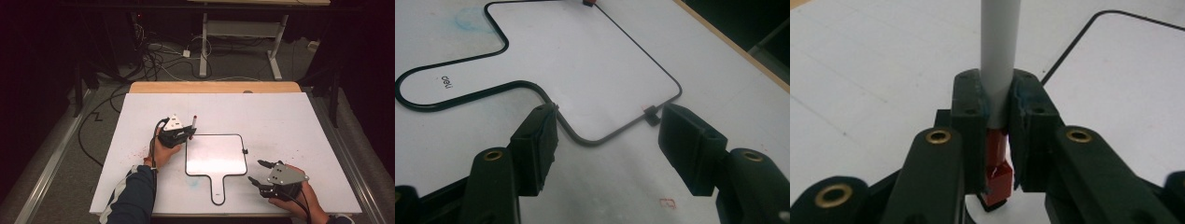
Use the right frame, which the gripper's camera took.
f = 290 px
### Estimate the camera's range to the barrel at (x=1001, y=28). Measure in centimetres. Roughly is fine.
Close to 8 centimetres.

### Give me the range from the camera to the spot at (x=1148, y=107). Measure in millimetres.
The camera is 164 millimetres from the spot at (x=1148, y=107).

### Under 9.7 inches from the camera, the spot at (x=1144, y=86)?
yes

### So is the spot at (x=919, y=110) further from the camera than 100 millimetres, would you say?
yes

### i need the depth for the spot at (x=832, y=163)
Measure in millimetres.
Somewhere near 141 millimetres.

